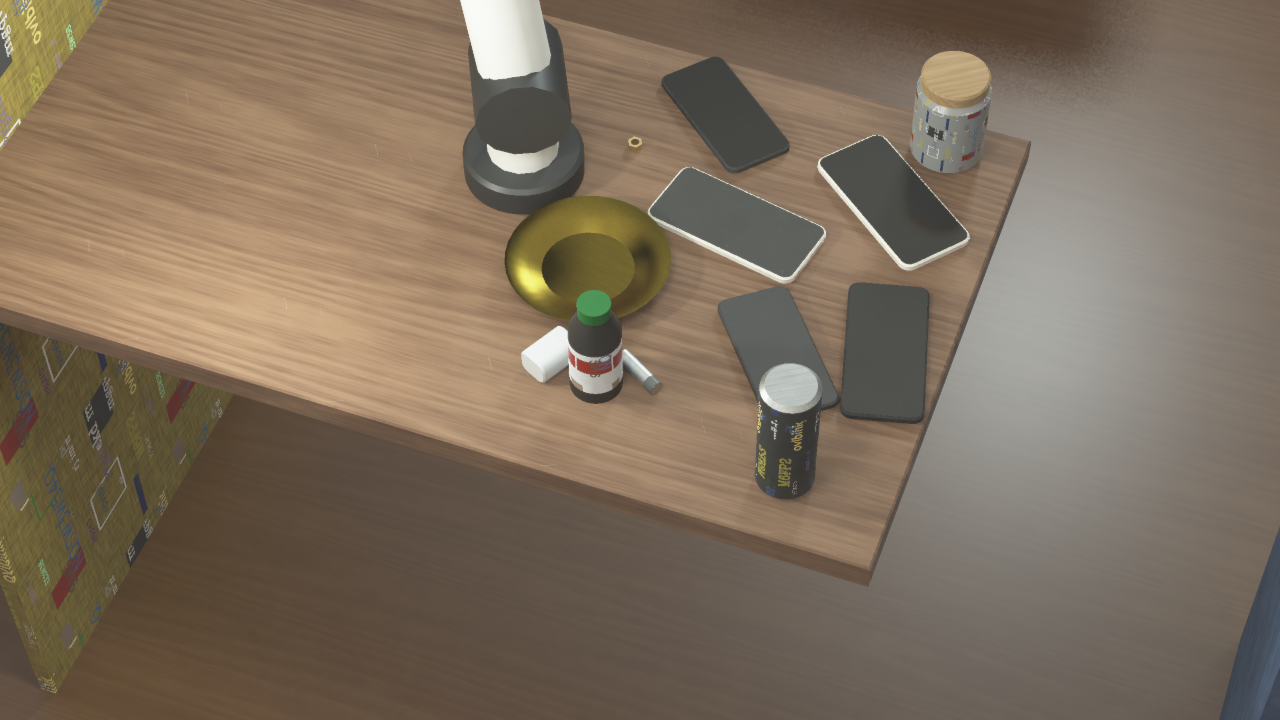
(1) the depth at the can near (787, 431) in m? Round it. Answer in JSON.
Solution: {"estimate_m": 2.1}
(2) What's the distance between the surface at (931, 428) and the plate near (587, 255) in m? Round it. Answer in JSON.
Solution: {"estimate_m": 0.9}
(3) Looking from the camera, how much further away is the surface at (931, 428) than the plate near (587, 255) in m? Round it. Answer in JSON.
Solution: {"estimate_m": 0.8}
(4) Is the separation between the phone near (737, 225) and the camera under 2 m? Answer in JSON.
Solution: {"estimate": false}
(5) Guess how far the battery near (641, 373) is from the lens. I need it in m. Round it. Answer in JSON.
Solution: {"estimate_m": 2.2}
